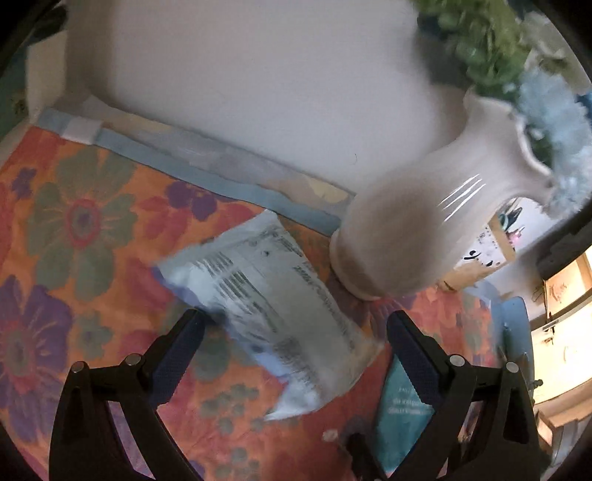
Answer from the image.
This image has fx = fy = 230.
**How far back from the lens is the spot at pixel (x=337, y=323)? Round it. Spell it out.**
Eleven centimetres

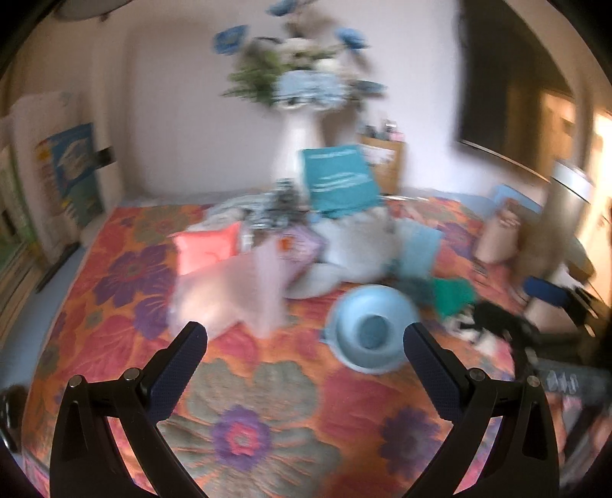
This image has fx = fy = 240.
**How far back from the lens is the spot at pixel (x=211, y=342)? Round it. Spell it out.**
Seventeen centimetres

